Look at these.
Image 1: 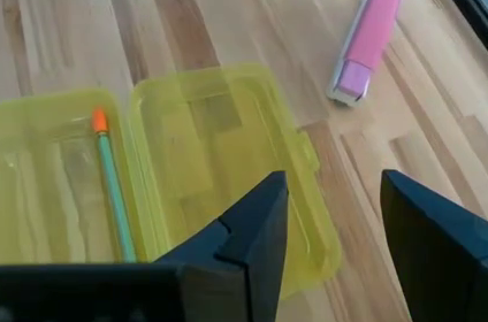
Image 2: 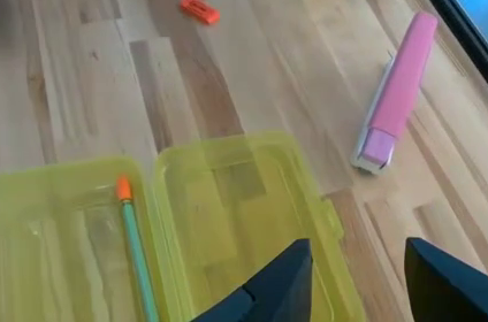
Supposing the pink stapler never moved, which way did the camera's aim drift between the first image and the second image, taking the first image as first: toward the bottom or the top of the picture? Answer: the top
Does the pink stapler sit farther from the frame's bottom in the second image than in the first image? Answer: no
